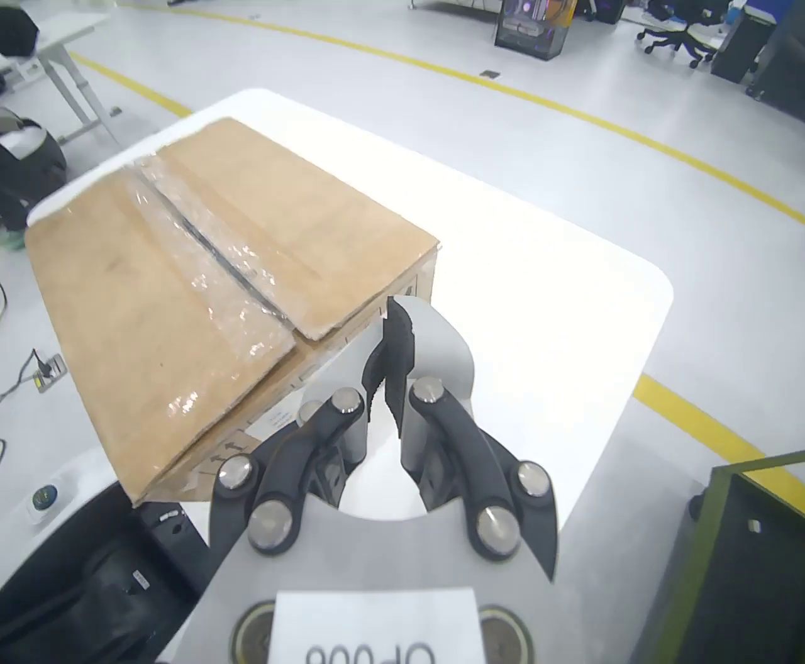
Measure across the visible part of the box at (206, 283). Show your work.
Actual span ≈ 24.4 cm
Edge pixels: (81, 397), (329, 173)
Apparent span = √((329 - 81)² + (397 - 173)²) = 334 px
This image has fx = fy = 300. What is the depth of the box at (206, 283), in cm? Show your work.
Depth = focal length × actual span / apparent span = 300 × 24.4 / 334 = 21.9 cm
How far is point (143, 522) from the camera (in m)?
0.60
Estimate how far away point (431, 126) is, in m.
1.67
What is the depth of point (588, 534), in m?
0.74
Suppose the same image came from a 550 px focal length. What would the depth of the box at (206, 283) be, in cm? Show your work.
Depth = focal length × actual span / apparent span = 550 × 24.4 / 334 = 40.2 cm
